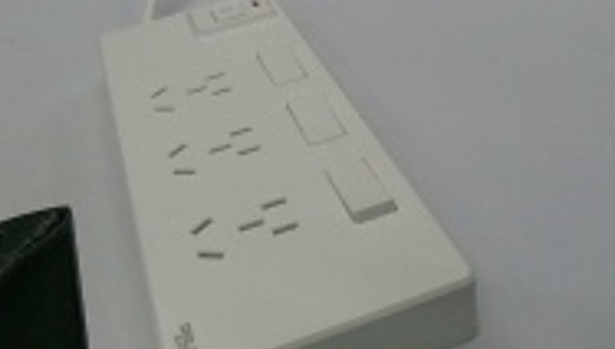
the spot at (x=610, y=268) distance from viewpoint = 21 cm
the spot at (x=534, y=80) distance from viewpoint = 30 cm
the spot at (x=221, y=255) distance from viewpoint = 21 cm
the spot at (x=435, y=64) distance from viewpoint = 32 cm
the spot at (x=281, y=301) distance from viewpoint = 19 cm
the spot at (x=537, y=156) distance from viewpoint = 26 cm
